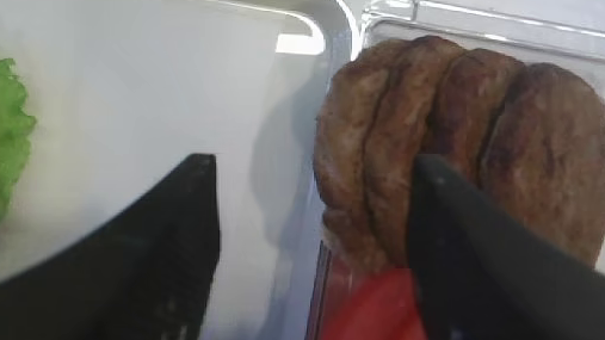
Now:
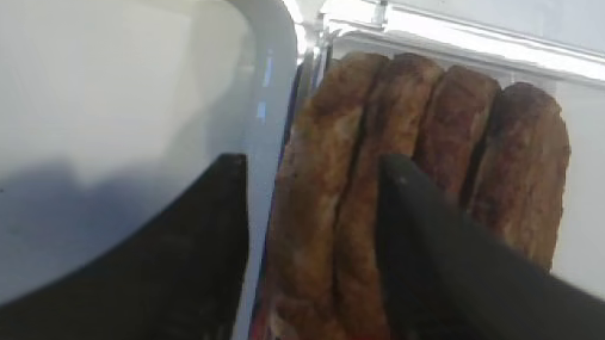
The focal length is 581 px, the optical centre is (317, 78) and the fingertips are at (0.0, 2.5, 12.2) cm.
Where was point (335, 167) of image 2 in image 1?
[360, 108]
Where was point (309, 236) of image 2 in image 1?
[339, 156]
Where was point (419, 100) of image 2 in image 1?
[429, 64]
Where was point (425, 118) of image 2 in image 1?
[441, 81]
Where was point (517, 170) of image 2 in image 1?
[526, 125]
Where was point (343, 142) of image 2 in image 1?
[368, 93]
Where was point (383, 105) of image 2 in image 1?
[402, 68]
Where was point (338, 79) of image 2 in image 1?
[372, 53]
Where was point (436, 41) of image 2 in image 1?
[462, 27]
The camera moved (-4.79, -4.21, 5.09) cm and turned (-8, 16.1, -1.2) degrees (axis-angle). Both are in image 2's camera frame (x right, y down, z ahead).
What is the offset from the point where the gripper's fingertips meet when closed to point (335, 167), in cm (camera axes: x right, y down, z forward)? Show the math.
In image 1: (360, 108)
Lens distortion: small
Without the rotation = (360, 108) rotated by (8, -16.1, 1.2) degrees = (195, 25)
Disparity in y = 25 − 167 = -142 px
Pixels from centre = 25 − 78 = -53 px
Depth = (focal length × move down − pixels from centre × move ahead) ÷ disparity = (581 × (-4.21) − (-53) × 5.09) ÷ (-142) = (-2446.01 − (-269.77)) ÷ (-142) = -2176.24 ÷ (-142) = 15.3 cm
Right of the camera = (x − centre x) × depth ÷ focal length = (335 − 317) × 15.3 ÷ 581 = 0.5 cm
Down from the camera = (y − centre y) × depth ÷ focal length = (167 − 78) × 15.3 ÷ 581 = 2.3 cm
Offset = (right, down, depth) − fingertips = (0.5, 2.3, 15.3) − (0.0, 2.5, 12.2) = (0.5, -0.2, 3.1) cm
Would the fingertips close on that exact spot? no
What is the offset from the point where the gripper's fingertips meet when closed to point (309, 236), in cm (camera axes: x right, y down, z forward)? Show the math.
In image 1: (339, 156)
Lens distortion: small
Without the rotation = (339, 156) rotated by (8, -16.1, 1.2) degrees = (172, 74)
Disparity in y = 74 − 236 = -162 px
Pixels from centre = 74 − 78 = -4 px
Depth = (focal length × move down − pixels from centre × move ahead) ÷ disparity = (581 × (-4.21) − (-4) × 5.09) ÷ (-162) = (-2446.01 − (-20.36)) ÷ (-162) = -2425.65 ÷ (-162) = 15.0 cm
Right of the camera = (x − centre x) × depth ÷ focal length = (309 − 317) × 15.0 ÷ 581 = -0.2 cm
Down from the camera = (y − centre y) × depth ÷ focal length = (236 − 78) × 15.0 ÷ 581 = 4.1 cm
Offset = (right, down, depth) − fingertips = (-0.2, 4.1, 15.0) − (0.0, 2.5, 12.2) = (-0.2, 1.6, 2.8) cm
Would the fingertips close on that exact spot? no
